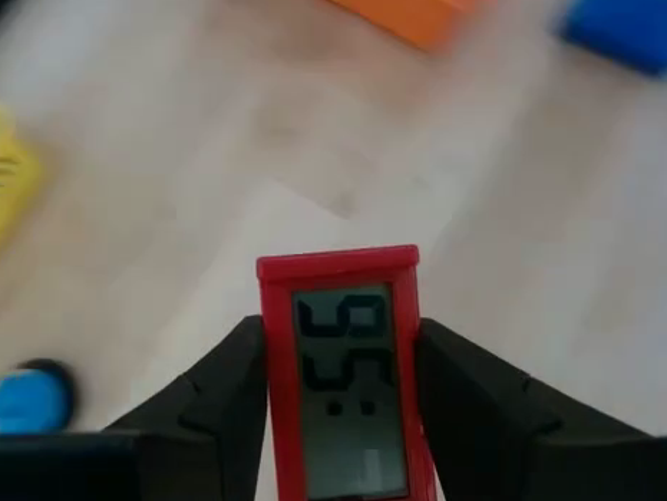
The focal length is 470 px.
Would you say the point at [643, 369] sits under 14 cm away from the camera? no
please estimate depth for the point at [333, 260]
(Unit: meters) approximately 0.095 m
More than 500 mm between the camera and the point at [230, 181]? no
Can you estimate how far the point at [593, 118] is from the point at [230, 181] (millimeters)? approximately 193 mm
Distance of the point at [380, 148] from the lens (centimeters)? approximately 25.3 cm
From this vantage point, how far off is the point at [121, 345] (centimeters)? approximately 23.7 cm
